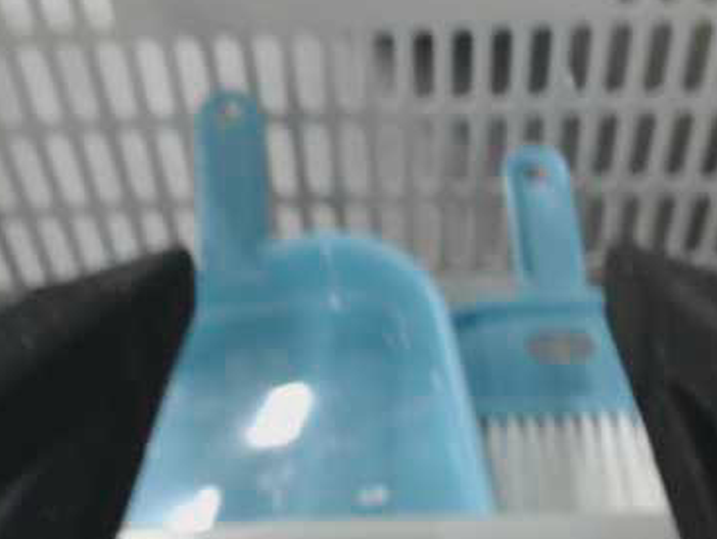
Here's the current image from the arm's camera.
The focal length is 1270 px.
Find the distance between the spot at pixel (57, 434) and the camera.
The spot at pixel (57, 434) is at a depth of 11.3 cm.
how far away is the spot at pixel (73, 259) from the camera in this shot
Relative to the camera, the spot at pixel (73, 259) sits at a depth of 52.3 cm.
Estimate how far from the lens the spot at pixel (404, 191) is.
As far as I can tell, the spot at pixel (404, 191) is 49.7 cm from the camera.
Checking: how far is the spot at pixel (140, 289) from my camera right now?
The spot at pixel (140, 289) lies at roughly 13.4 cm from the camera.
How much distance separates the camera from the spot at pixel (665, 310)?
Seen from the camera, the spot at pixel (665, 310) lies at a depth of 13.1 cm.
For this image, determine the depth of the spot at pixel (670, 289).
Measured from the camera, the spot at pixel (670, 289) is 12.9 cm away.
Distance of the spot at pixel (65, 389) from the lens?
From the lens, the spot at pixel (65, 389) is about 11.4 cm away.
